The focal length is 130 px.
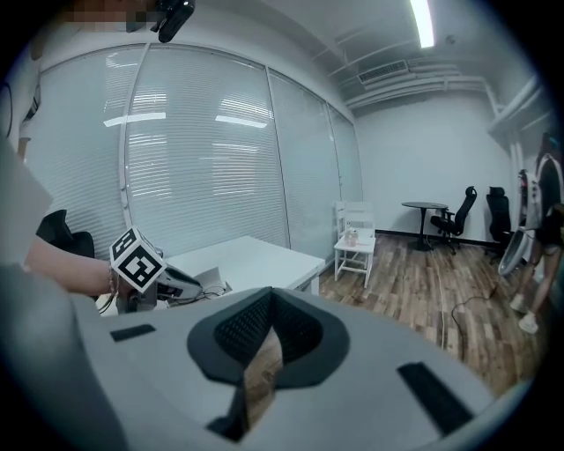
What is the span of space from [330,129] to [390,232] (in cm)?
219.8

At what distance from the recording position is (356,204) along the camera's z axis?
1.377m

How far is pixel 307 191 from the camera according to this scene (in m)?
1.269

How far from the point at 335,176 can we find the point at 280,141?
3.077 ft

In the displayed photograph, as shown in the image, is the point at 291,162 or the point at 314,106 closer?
the point at 291,162

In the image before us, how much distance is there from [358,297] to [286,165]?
1.384m

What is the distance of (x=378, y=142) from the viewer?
1922 mm

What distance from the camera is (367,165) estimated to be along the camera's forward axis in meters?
2.195

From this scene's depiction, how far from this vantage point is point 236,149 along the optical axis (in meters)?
0.805

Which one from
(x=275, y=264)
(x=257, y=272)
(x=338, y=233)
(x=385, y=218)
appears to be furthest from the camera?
(x=385, y=218)

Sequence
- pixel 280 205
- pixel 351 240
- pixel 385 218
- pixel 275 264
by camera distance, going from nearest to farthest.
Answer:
pixel 275 264 → pixel 280 205 → pixel 351 240 → pixel 385 218

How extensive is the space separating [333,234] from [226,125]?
164.7 cm

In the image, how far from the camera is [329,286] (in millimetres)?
1292

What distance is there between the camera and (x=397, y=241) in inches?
73.58

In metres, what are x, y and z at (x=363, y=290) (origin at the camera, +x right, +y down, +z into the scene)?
(0.865, 0.664, 1.128)

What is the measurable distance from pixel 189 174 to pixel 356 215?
157.4 cm

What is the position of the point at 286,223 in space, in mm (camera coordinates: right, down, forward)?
(78, -10, 1135)

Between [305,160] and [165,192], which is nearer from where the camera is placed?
[165,192]

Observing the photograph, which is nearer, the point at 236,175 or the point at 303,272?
the point at 303,272

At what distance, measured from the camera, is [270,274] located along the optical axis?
40.2 centimetres

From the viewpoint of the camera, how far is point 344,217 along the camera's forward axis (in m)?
1.665

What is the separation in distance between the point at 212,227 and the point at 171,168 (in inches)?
16.36

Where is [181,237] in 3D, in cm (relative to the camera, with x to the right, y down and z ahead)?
(-54.0, 7.2, 64.9)
